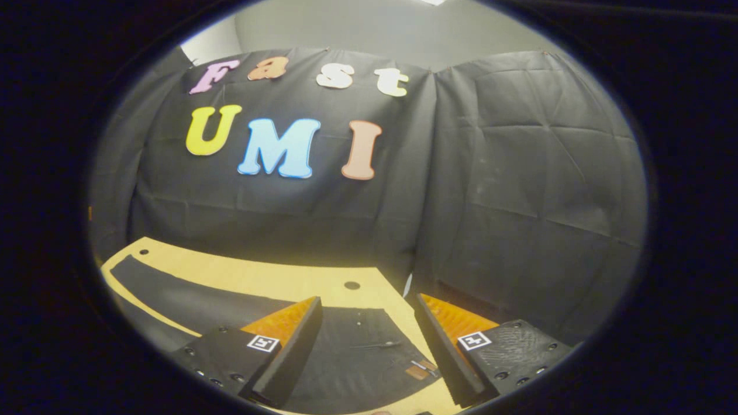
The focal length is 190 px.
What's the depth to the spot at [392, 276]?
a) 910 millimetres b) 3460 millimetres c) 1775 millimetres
a
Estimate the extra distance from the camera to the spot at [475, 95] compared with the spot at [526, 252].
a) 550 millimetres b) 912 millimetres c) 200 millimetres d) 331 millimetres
c
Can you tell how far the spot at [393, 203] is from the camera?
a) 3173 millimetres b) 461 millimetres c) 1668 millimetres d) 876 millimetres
d
